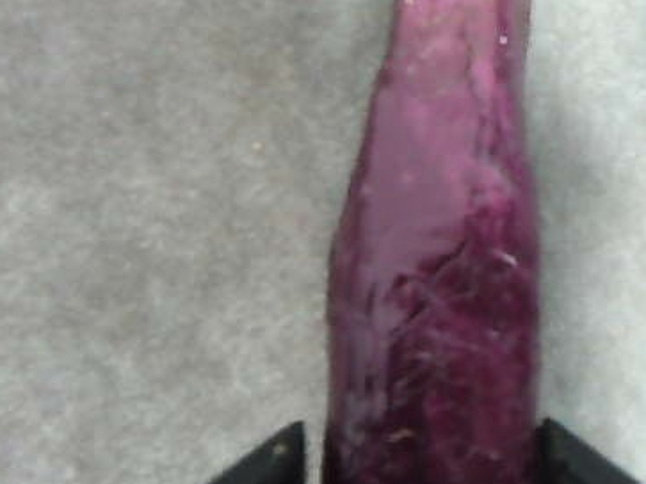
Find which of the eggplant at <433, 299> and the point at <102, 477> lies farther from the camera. The point at <102, 477> is deeper.
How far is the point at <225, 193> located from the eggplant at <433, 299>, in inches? Estimated: 2.5 inches.
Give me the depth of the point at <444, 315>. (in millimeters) Close to 105 millimeters.
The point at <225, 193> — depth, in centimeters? Depth: 15.7 centimeters.
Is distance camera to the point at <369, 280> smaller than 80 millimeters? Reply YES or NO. NO
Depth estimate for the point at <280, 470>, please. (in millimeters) Looks like 112 millimeters.
